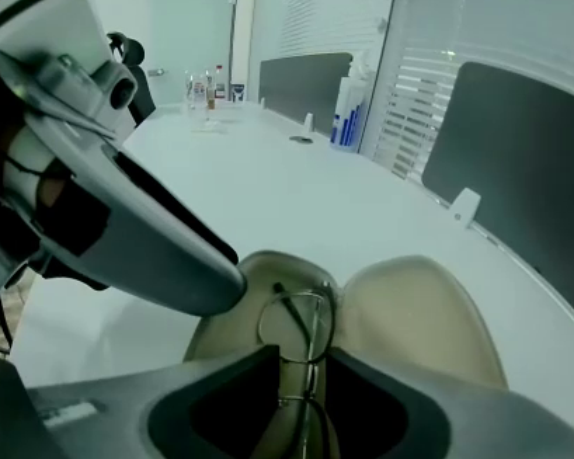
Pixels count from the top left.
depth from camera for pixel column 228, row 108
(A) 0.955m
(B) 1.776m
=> (A) 0.955m
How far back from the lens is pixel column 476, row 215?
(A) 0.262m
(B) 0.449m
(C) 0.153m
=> (A) 0.262m
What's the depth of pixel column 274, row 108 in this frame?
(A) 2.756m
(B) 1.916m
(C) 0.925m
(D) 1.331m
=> (C) 0.925m
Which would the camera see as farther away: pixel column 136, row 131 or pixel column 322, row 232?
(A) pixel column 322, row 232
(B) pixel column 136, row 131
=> (B) pixel column 136, row 131
